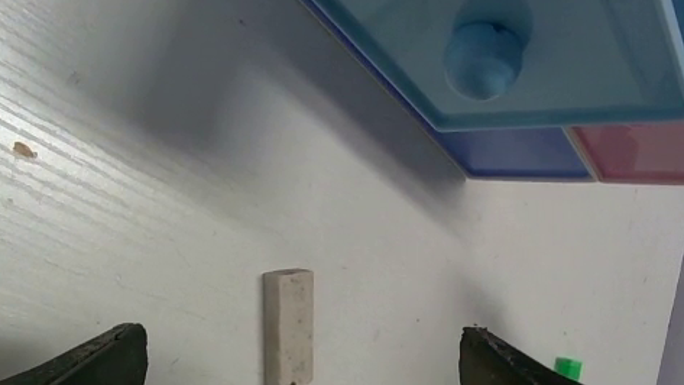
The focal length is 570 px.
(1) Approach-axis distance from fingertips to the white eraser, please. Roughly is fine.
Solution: 7 cm
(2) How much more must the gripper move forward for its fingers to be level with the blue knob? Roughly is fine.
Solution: 4 cm
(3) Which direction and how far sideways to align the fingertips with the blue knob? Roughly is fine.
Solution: Right 4 cm
